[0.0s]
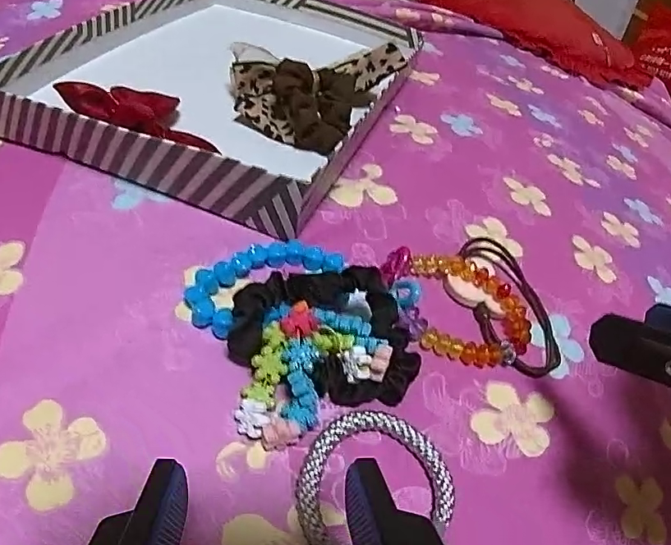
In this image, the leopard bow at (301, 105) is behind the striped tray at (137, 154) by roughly 64 mm.
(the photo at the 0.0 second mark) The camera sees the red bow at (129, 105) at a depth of 242 mm.
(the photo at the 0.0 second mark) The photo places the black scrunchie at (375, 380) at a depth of 179 mm.
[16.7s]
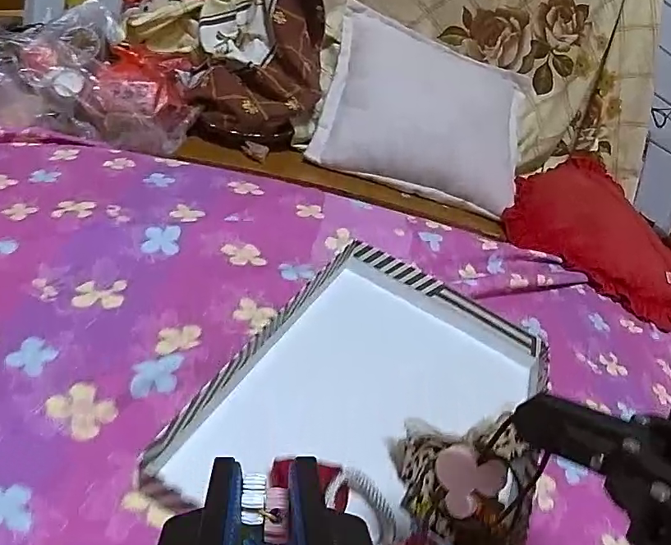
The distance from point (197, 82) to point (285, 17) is 194 mm.
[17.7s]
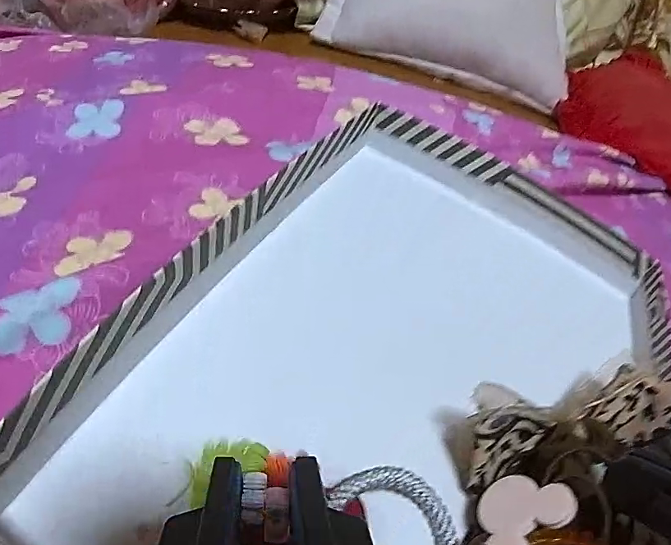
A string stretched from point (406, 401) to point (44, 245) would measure 189 mm.
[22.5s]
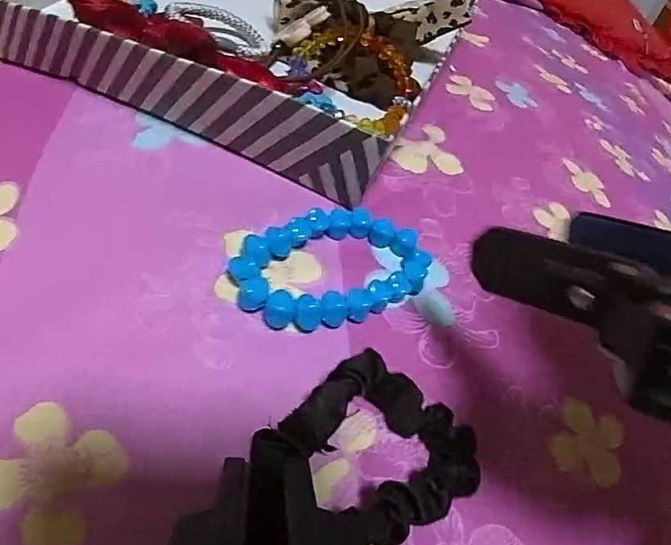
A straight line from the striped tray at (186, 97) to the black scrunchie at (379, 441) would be 144 mm long.
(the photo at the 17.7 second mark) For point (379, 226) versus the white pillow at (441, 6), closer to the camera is point (379, 226).
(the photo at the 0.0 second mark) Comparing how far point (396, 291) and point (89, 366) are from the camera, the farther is point (396, 291).
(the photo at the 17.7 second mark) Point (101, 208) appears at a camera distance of 254 mm.
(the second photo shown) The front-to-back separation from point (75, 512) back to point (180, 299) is 184 mm.
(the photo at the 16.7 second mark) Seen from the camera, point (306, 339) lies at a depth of 415 mm.
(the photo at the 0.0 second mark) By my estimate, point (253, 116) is 302 mm from the camera.
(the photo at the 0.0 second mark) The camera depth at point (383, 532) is 85 mm.
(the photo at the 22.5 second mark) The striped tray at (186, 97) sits 183 mm from the camera.
